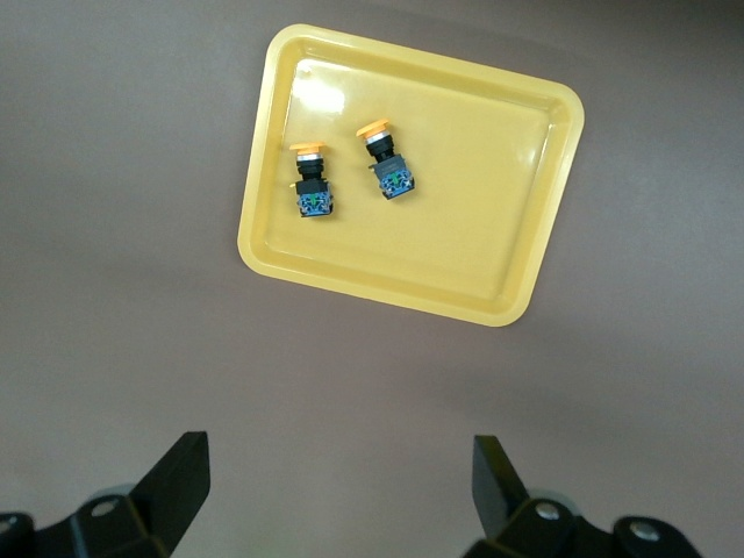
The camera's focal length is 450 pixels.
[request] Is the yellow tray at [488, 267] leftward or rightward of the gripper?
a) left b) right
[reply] b
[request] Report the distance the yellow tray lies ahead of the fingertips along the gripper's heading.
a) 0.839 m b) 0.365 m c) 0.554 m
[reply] b
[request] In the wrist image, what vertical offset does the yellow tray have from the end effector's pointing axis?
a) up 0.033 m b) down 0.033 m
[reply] a
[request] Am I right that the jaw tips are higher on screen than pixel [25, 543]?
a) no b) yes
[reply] b
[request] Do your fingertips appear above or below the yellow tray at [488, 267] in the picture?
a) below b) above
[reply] a
